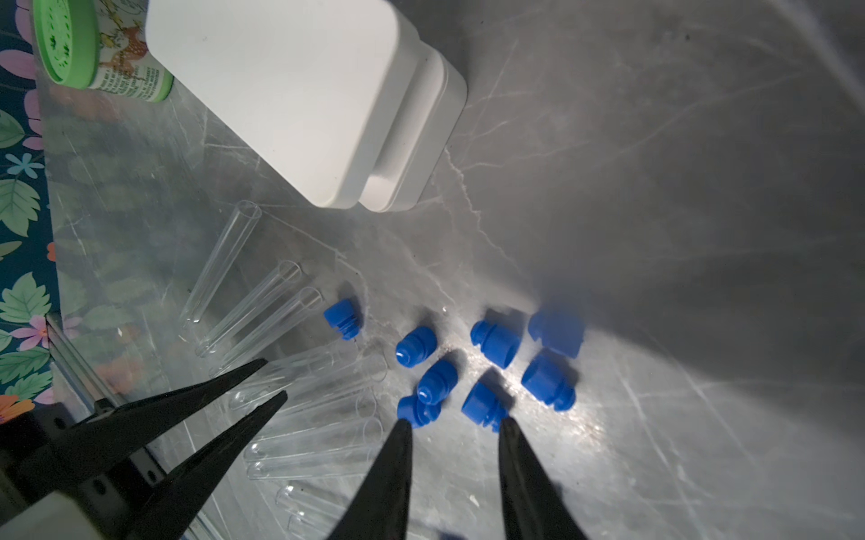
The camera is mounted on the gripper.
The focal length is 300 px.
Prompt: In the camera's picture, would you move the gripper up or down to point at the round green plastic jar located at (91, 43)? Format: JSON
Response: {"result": "up"}

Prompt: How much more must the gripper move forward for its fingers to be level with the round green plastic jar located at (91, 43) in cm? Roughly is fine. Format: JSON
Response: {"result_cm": 17}

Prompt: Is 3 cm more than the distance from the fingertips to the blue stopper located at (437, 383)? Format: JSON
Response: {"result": false}

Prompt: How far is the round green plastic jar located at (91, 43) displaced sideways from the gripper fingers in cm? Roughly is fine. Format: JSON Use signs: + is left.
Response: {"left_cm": 23}

